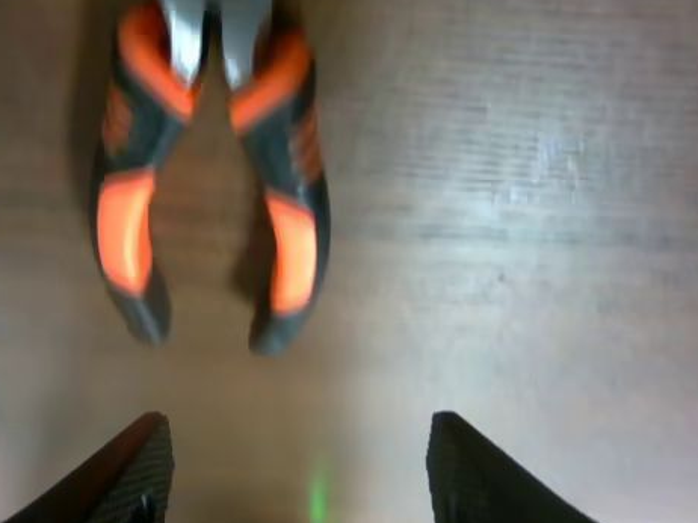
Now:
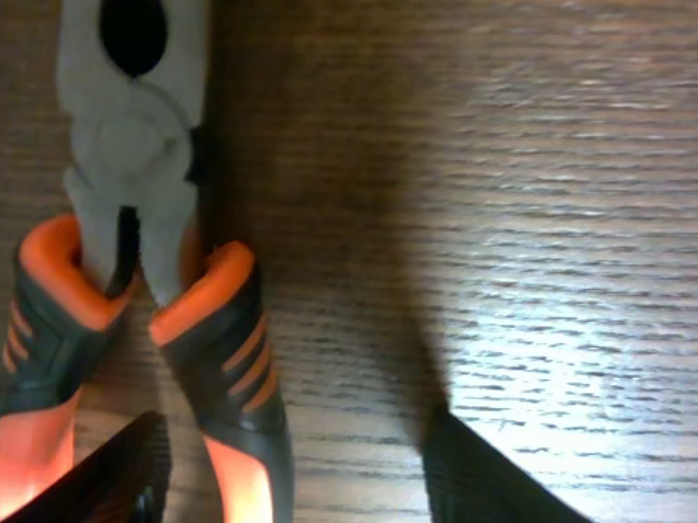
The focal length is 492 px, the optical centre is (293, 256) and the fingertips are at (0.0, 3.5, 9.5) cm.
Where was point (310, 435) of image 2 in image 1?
[341, 205]
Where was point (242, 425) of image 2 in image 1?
[301, 190]
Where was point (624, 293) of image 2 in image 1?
[611, 83]
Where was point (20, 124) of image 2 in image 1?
out of view
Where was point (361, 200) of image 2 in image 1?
out of view
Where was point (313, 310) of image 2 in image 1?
[351, 98]
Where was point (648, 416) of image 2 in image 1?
[606, 186]
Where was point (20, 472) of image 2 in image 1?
[124, 230]
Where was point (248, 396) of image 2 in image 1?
[305, 171]
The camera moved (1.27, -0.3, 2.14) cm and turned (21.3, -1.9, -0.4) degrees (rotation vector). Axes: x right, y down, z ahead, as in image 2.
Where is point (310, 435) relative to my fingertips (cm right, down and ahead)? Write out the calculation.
Match in image 1: (341, 205)
Lens distortion: small
With the camera's turn undone = (341, 205) rotated by (-21.3, 1.9, 0.4) degrees = (359, 392)
Disparity in x = 359 − 310 = 49 px
Pixels from centre = 359 − 293 = 66 px
Depth = (focal length × move right − pixels from centre × move ahead) ÷ disparity = (492 × 1.27 − 66 × 2.14) ÷ 49 = (624.84 − 141.24) ÷ 49 = 483.6 ÷ 49 = 9.9 cm
Right of the camera = (x − centre x) × depth ÷ focal length = (310 − 293) × 9.9 ÷ 492 = 0.3 cm
Down from the camera = (y − centre y) × depth ÷ focal length = (435 − 256) × 9.9 ÷ 492 = 3.6 cm
Offset = (right, down, depth) − fingertips = (0.3, 3.6, 9.9) − (0.0, 3.5, 9.5) = (0.3, 0.1, 0.4) cm
Between the fingers? yes
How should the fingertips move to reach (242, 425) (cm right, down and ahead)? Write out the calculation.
Match in image 1: (301, 190)
Lens distortion: small
With the camera's turn undone = (301, 190) rotated by (-21.3, 1.9, 0.4) degrees = (318, 376)
Disparity in x = 318 − 242 = 76 px
Pixels from centre = 318 − 293 = 25 px
Depth = (focal length × move right − pixels from centre × move ahead) ÷ disparity = (492 × 1.27 − 25 × 2.14) ÷ 76 = (624.84 − 53.5) ÷ 76 = 571.34 ÷ 76 = 7.5 cm
Right of the camera = (x − centre x) × depth ÷ focal length = (242 − 293) × 7.5 ÷ 492 = -0.8 cm
Down from the camera = (y − centre y) × depth ÷ focal length = (425 − 256) × 7.5 ÷ 492 = 2.6 cm
Offset = (right, down, depth) − fingertips = (-0.8, 2.6, 7.5) − (0.0, 3.5, 9.5) = (-0.8, -0.9, -2.0) cm
Between the fingers? maybe
